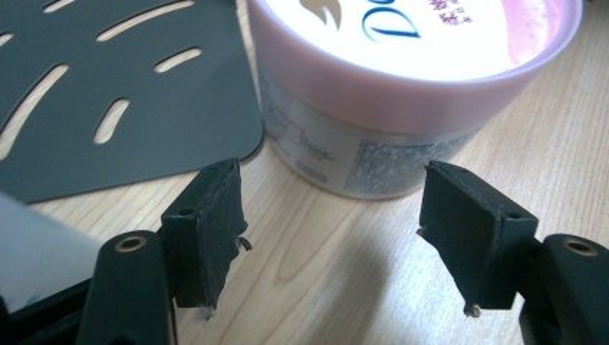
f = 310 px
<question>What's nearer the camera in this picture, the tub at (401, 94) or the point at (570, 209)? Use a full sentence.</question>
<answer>Between the tub at (401, 94) and the point at (570, 209), the lens is nearest to the tub at (401, 94).</answer>
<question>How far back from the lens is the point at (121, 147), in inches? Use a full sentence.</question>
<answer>The camera is separated from the point at (121, 147) by 5.4 inches.</answer>
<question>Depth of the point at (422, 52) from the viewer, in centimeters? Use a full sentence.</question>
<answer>The point at (422, 52) lies at roughly 7.4 centimeters from the camera.</answer>
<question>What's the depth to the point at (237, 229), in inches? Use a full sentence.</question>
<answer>Seen from the camera, the point at (237, 229) lies at a depth of 3.8 inches.</answer>
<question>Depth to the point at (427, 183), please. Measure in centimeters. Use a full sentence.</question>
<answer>From the lens, the point at (427, 183) is about 9.3 centimeters away.</answer>
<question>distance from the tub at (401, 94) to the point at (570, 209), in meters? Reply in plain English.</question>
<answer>Straight-line distance, the tub at (401, 94) to the point at (570, 209): 0.117 meters.</answer>
